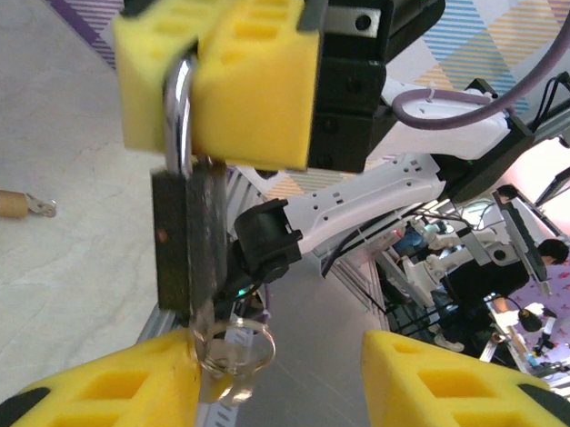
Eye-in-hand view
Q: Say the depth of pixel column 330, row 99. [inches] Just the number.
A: 5.6
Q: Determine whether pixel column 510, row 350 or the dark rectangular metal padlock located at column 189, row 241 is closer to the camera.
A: dark rectangular metal padlock located at column 189, row 241
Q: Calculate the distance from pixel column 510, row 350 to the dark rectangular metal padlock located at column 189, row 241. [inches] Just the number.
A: 160.3
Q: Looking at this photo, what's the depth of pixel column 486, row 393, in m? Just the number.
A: 0.063
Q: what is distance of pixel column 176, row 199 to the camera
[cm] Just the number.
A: 6.4
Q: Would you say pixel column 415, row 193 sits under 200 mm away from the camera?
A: no
